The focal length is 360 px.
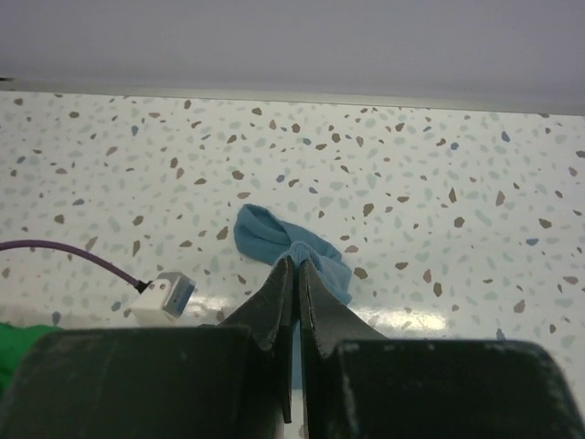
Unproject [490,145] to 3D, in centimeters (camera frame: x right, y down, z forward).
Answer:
(31.8, -13.2, 59.6)

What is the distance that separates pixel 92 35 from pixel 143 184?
0.818ft

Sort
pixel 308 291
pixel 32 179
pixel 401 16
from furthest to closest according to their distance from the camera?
pixel 32 179 → pixel 401 16 → pixel 308 291

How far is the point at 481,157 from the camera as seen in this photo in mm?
589

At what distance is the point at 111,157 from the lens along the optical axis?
2.005ft

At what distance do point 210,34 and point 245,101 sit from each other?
123 mm

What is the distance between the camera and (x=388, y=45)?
21.47 inches

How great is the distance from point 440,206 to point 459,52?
0.781 feet

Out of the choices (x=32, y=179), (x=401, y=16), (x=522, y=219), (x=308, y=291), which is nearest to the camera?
(x=308, y=291)

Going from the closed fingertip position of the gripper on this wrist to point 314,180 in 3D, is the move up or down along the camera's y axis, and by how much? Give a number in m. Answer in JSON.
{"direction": "up", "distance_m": 0.090}

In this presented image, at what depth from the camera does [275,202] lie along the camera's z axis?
1.881 feet

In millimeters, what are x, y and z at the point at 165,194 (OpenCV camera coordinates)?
(-218, -50, 584)

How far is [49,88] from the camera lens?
667mm

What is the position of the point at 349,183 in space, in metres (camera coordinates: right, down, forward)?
(0.080, -0.067, 0.581)

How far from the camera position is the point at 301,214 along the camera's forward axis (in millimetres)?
565

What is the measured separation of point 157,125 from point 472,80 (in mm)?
546

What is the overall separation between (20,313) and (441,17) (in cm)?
74.0

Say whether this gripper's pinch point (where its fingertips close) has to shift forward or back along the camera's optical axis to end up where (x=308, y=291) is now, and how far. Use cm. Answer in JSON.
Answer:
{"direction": "back", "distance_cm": 4.3}

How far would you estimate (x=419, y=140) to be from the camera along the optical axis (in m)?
0.604

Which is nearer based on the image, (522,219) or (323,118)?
(522,219)

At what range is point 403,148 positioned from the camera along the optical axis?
599 millimetres

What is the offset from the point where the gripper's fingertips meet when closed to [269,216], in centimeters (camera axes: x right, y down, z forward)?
(-4.5, -3.1, 39.1)

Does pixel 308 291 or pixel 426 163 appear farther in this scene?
pixel 426 163

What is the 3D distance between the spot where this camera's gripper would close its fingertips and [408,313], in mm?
407

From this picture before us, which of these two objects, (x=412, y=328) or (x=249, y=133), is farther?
(x=249, y=133)

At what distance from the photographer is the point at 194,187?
0.587m

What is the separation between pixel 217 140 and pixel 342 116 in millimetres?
220
